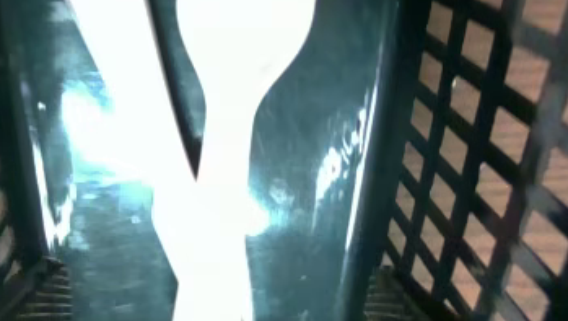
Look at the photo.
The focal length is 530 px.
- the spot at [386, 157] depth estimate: 151 millimetres.
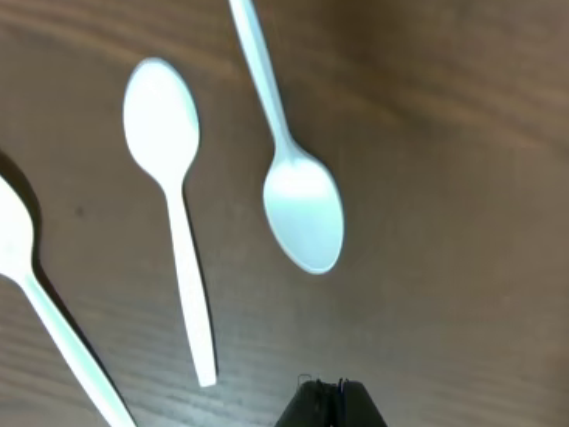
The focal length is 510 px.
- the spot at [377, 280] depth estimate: 263 millimetres.
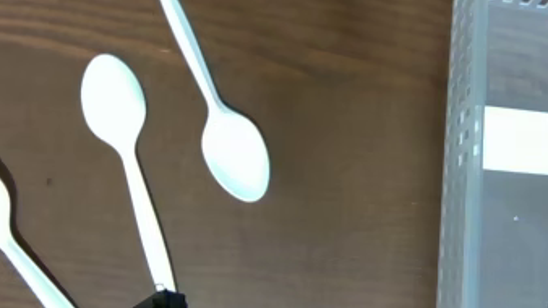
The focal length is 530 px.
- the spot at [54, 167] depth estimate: 352 millimetres.
